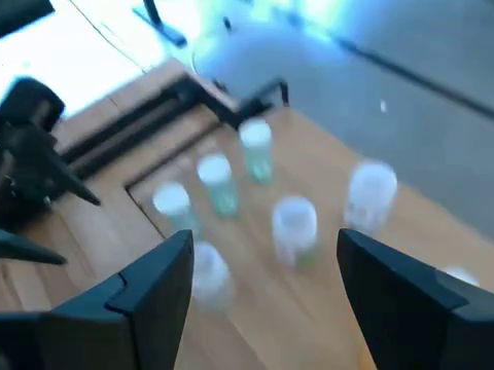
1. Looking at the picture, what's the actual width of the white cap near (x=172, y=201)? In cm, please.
It measures about 2.6cm.
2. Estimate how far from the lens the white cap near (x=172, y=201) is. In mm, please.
257mm from the camera.
